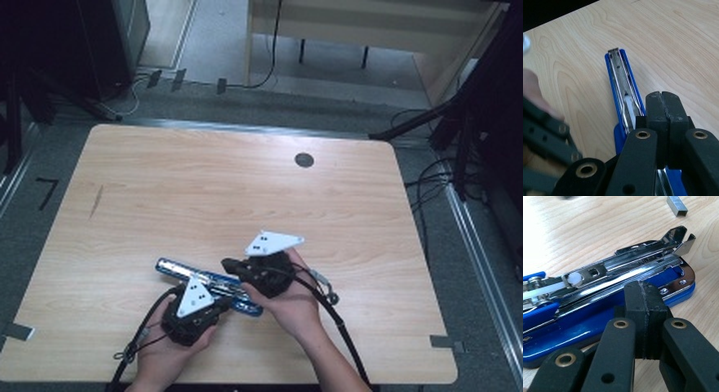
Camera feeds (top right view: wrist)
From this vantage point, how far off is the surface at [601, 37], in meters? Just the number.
0.312

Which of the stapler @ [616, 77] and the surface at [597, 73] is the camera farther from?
surface at [597, 73]

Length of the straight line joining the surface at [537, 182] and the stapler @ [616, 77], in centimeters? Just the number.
11.6

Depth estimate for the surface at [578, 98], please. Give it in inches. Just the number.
9.3

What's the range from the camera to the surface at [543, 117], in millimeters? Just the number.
131

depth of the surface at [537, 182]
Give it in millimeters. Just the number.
113

